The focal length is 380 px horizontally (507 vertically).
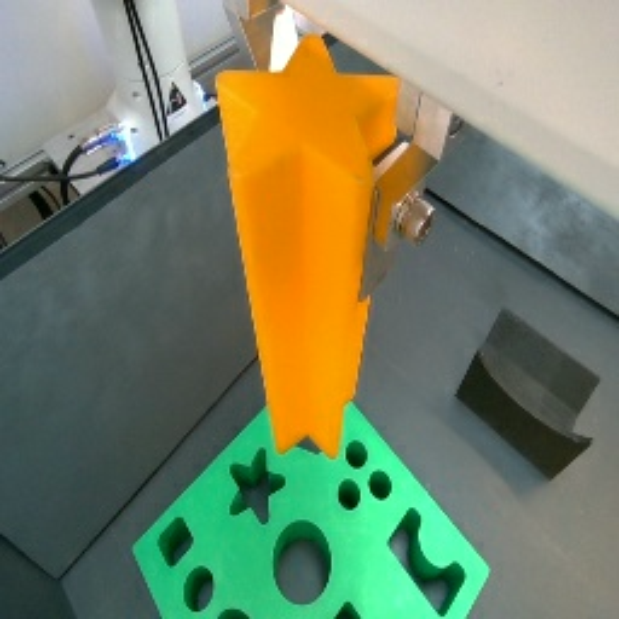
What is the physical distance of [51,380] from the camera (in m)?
0.364

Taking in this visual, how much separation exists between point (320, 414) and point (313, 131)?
0.380 feet

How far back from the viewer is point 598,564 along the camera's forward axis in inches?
14.72

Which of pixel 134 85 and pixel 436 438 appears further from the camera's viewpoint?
pixel 134 85

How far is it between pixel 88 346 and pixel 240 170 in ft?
1.152

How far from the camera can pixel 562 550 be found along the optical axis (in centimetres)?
38.0

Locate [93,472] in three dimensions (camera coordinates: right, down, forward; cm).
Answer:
(-21.3, 12.3, 38.3)

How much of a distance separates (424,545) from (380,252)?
0.290m

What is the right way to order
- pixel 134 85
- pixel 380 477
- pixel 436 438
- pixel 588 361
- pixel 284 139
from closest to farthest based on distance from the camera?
pixel 284 139 → pixel 380 477 → pixel 436 438 → pixel 588 361 → pixel 134 85

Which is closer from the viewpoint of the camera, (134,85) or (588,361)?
(588,361)

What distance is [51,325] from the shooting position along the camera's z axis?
36.4 centimetres

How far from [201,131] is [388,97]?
386mm

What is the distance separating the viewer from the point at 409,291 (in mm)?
539

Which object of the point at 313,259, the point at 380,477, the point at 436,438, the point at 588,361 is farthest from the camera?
the point at 588,361

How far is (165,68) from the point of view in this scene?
0.533 meters

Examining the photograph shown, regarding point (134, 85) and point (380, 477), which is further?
point (134, 85)

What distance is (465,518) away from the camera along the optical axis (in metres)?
0.395

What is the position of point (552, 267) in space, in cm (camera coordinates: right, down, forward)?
(36.0, -4.9, 53.9)

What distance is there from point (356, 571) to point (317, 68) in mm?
314

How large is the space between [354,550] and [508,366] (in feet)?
0.901

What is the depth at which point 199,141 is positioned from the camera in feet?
1.446

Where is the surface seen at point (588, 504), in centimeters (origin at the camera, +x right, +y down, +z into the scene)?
(30.6, 15.4, 40.0)

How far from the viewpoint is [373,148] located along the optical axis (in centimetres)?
11.5
